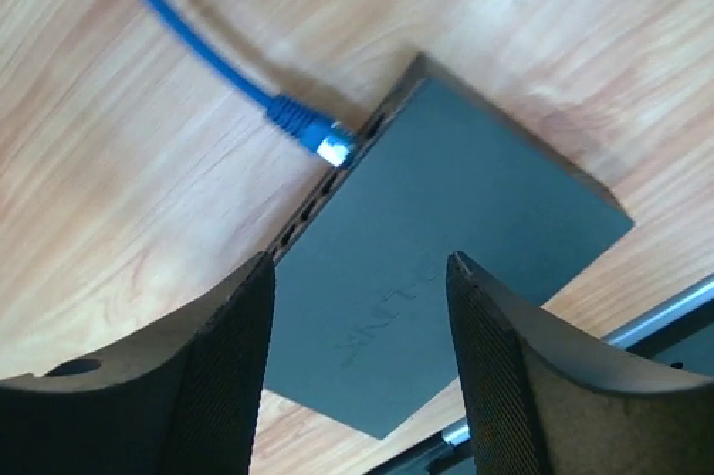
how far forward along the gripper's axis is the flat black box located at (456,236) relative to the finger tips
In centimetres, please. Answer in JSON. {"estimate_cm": 4}
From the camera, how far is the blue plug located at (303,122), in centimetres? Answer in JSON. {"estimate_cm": 19}
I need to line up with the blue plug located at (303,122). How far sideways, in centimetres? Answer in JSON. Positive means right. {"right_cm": -2}
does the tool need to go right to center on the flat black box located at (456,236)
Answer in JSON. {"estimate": true}
